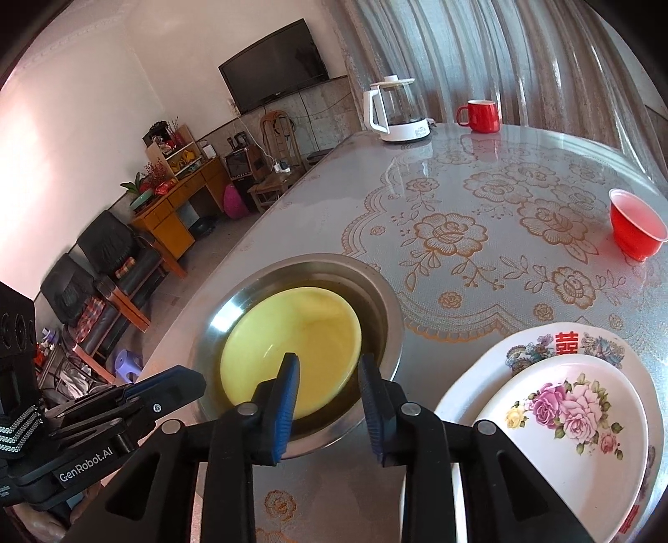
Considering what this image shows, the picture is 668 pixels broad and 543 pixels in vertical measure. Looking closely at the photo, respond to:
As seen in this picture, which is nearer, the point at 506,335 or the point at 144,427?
the point at 144,427

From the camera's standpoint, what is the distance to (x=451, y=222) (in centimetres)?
28.9

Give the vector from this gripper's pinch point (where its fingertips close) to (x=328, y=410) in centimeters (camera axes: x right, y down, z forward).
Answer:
(-0.1, 3.5, 1.5)

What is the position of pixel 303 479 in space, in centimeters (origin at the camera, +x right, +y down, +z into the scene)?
(-1.8, 13.8, 15.1)

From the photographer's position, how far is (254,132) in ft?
6.823

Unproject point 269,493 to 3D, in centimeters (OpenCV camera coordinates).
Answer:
(-4.5, 15.4, 14.7)

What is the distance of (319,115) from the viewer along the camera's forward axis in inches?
70.13

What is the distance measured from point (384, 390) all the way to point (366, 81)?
199.6 centimetres

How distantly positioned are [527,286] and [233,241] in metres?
2.500

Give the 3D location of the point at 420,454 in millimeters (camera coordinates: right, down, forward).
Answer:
(25, 44, 56)

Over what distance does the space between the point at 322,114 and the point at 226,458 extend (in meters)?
2.280

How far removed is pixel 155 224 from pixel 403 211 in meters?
2.555

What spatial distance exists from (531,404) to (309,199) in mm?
457

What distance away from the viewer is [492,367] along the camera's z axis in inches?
4.95

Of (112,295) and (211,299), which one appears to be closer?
(211,299)

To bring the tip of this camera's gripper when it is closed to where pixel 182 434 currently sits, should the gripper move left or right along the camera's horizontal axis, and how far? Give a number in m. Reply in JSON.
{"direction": "left", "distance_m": 0.047}

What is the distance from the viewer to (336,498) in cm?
13.5

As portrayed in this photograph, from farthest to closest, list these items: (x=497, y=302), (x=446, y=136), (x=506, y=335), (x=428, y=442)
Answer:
1. (x=446, y=136)
2. (x=497, y=302)
3. (x=506, y=335)
4. (x=428, y=442)

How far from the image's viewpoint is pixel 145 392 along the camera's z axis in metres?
0.113

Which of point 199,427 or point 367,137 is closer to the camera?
point 199,427

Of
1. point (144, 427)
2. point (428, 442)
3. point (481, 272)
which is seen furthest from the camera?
point (481, 272)

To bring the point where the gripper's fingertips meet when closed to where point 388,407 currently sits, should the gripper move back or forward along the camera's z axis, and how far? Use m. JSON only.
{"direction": "back", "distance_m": 0.050}

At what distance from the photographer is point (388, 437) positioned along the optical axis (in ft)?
0.225

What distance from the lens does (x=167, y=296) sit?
2163 mm

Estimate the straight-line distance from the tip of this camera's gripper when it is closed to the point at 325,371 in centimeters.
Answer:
7.8

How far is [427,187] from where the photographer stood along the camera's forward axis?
365mm

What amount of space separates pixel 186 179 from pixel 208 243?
762 mm
